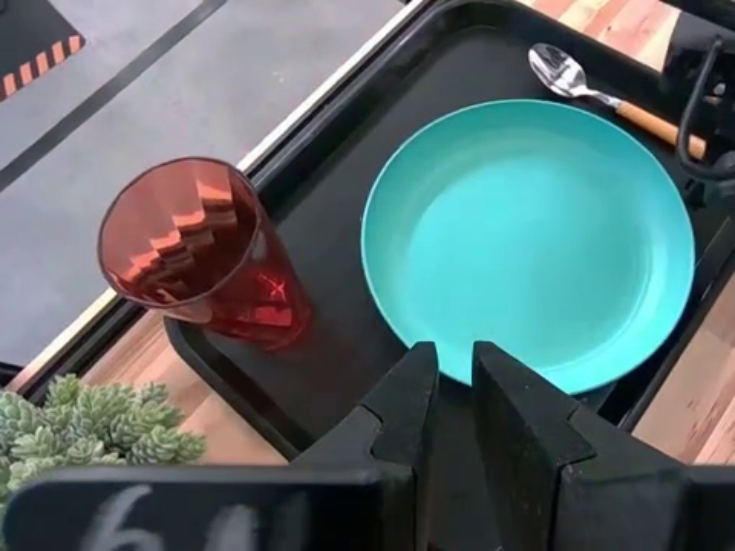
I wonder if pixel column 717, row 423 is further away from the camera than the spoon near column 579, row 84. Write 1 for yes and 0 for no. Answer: 0
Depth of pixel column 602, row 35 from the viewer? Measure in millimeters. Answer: 481 mm
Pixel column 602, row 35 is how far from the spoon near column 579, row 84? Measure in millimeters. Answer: 80 mm
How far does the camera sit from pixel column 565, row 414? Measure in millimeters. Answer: 69 mm
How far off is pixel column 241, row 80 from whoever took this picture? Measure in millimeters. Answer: 1723 mm
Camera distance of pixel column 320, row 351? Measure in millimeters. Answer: 398 mm
